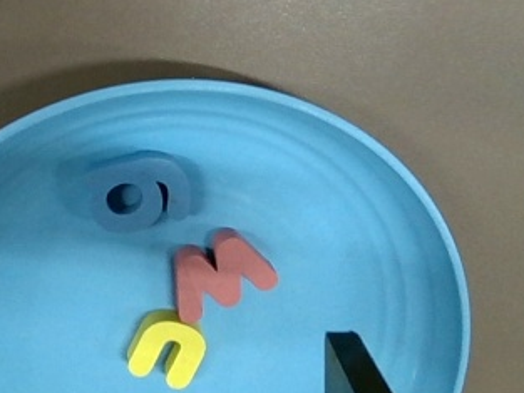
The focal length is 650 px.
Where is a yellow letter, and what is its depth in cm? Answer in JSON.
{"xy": [161, 328], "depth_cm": 21.7}
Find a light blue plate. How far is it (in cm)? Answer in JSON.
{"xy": [0, 266], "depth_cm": 21.0}
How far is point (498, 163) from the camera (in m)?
0.228
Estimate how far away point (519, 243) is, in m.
0.237
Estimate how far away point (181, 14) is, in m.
0.202
